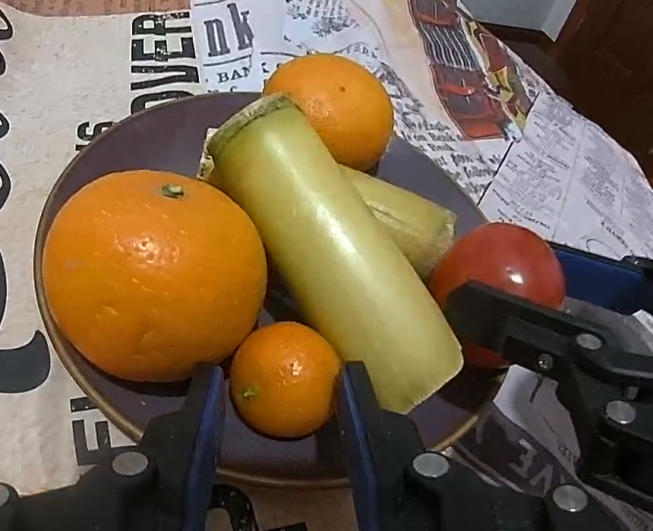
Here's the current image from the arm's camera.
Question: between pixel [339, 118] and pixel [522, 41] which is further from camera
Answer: pixel [522, 41]

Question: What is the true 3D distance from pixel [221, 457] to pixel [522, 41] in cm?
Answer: 227.6

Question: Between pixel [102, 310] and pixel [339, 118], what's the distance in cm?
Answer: 12.9

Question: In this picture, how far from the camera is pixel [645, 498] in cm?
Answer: 7.1

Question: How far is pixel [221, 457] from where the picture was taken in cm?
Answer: 12.0

